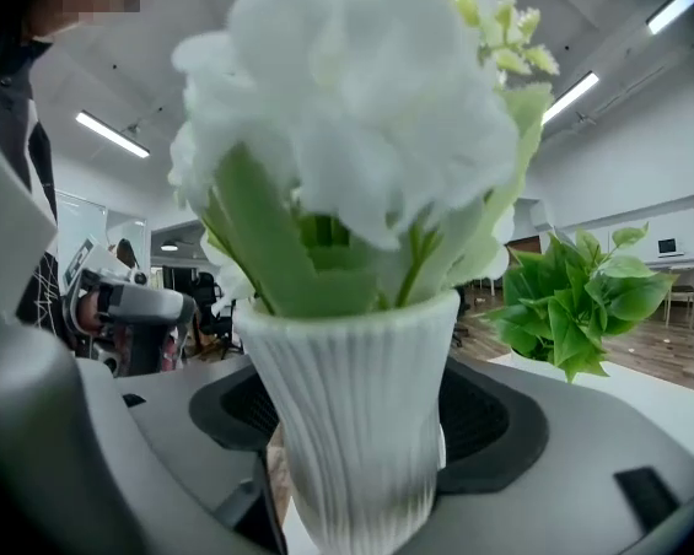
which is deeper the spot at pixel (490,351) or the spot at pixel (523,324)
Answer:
The spot at pixel (490,351) is the more distant one.
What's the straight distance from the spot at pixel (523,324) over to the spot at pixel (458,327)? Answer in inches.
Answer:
~106.9 in
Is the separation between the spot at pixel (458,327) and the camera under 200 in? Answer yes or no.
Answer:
yes
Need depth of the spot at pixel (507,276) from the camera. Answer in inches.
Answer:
Close to 8.6 in.
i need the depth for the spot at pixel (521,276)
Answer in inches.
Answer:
That's 7.6 in.
